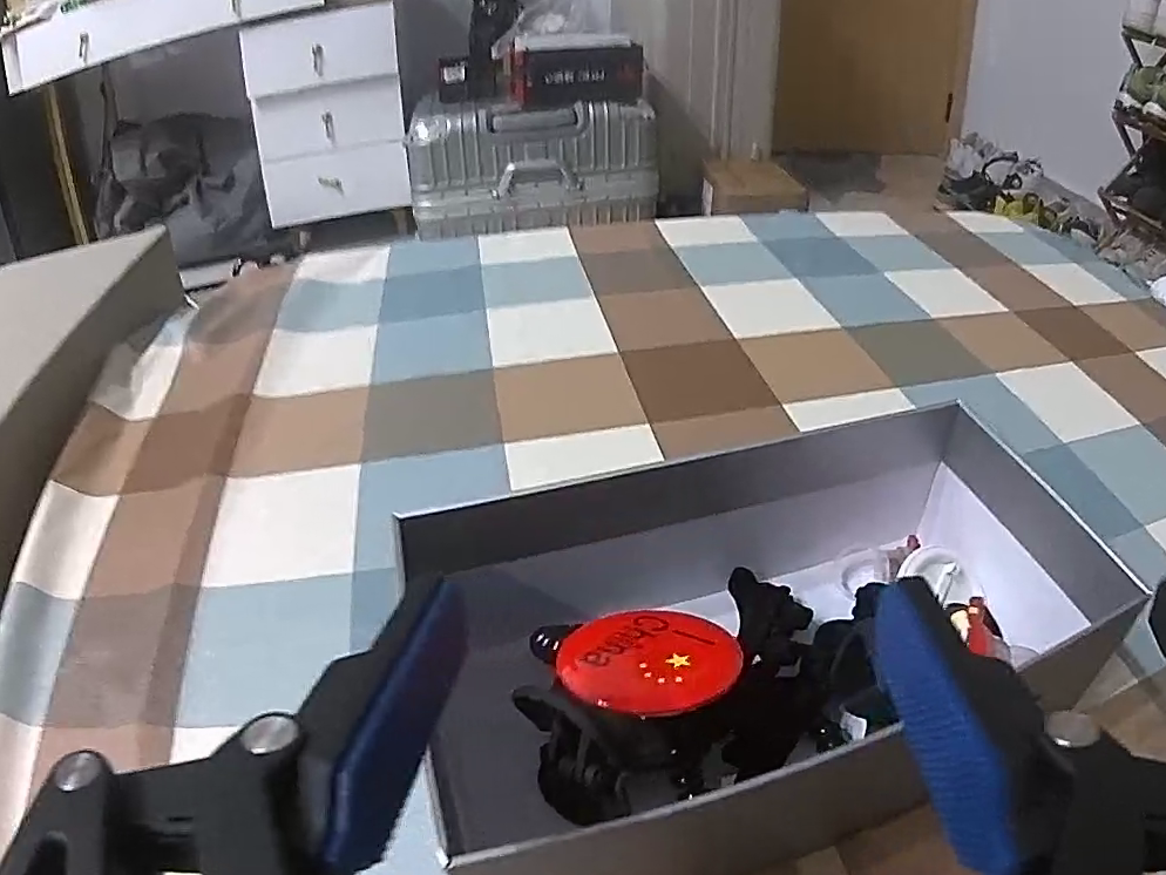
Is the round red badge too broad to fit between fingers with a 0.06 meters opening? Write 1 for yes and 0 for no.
0

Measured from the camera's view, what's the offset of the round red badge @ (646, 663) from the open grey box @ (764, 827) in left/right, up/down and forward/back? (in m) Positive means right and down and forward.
(-0.026, -0.034, +0.018)

